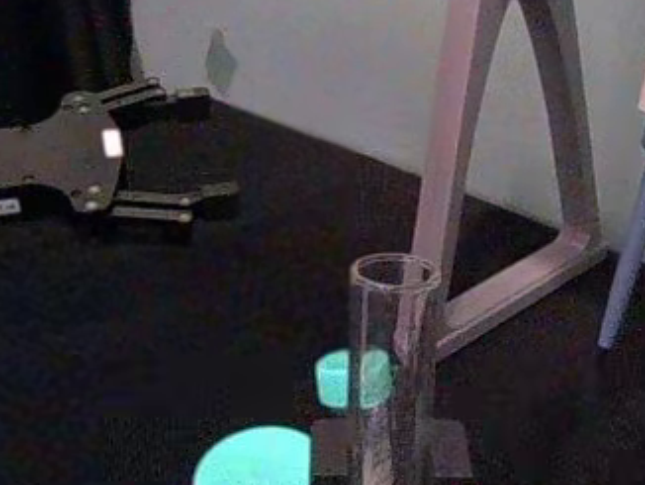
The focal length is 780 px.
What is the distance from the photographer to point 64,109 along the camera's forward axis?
39.7cm

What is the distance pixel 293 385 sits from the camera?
0.42m

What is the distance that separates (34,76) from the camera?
3.262 feet

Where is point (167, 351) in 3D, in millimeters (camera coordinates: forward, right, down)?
(454, -88, 62)

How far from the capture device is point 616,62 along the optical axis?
1.516 ft

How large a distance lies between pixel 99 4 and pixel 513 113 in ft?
1.99

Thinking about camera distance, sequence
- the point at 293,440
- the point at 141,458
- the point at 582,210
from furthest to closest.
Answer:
the point at 582,210, the point at 141,458, the point at 293,440

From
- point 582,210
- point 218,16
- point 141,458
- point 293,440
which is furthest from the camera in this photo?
point 218,16

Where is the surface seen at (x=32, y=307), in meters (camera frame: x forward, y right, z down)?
(0.510, -0.186, 0.041)

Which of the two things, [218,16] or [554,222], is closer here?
[554,222]

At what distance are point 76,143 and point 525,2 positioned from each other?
0.782ft

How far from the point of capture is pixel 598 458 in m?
0.35

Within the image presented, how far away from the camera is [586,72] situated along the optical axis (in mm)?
481

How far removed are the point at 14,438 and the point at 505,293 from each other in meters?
0.27

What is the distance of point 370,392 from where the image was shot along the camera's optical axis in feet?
0.46

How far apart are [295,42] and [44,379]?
1.343 ft

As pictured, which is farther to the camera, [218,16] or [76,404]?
[218,16]

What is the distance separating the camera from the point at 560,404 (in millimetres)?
385

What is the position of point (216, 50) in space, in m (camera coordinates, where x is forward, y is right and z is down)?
(0.846, -0.115, -0.211)

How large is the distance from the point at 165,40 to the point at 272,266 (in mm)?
508

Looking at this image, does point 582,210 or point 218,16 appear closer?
point 582,210

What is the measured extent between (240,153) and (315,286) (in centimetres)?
25.3

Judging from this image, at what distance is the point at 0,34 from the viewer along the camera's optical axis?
950 mm
